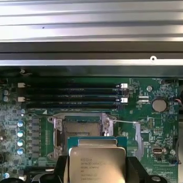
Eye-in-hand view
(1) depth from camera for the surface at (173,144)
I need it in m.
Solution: The surface at (173,144) sits about 0.307 metres away.
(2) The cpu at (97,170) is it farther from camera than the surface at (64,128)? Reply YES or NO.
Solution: NO
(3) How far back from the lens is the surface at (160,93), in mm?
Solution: Estimated at 311 millimetres.
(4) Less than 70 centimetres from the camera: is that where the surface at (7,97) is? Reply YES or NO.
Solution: YES
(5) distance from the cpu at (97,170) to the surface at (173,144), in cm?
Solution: 20.8 centimetres or so.
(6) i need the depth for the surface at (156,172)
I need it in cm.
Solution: It's about 30.3 centimetres away.
